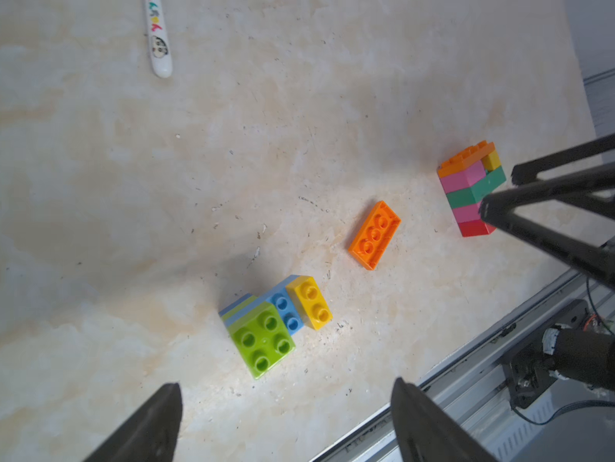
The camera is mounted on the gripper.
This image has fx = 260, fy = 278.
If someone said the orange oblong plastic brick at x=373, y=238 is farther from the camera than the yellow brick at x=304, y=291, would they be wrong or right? Right.
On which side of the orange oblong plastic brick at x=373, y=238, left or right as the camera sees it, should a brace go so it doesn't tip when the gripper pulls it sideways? Left.
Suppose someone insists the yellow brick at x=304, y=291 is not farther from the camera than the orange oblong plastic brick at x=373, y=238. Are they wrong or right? Right.
